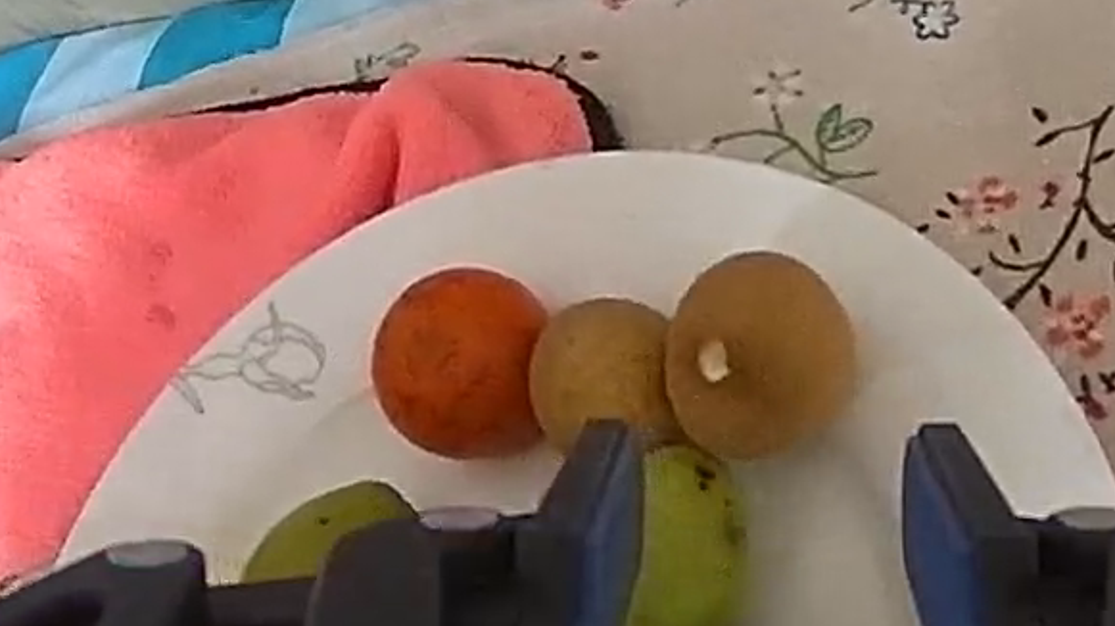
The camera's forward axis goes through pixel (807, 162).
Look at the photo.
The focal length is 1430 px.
How many cm is the brown pear from the camera along each axis? The axes are x right, y down, z forward; give signed x, y, z.
=> (0.1, 3.4, 20.6)
